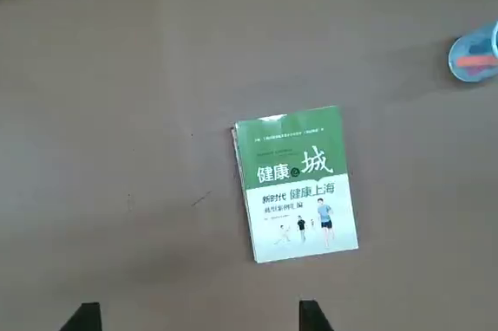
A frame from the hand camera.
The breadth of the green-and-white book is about 17.8 centimeters.
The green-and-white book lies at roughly 55.8 centimeters from the camera.
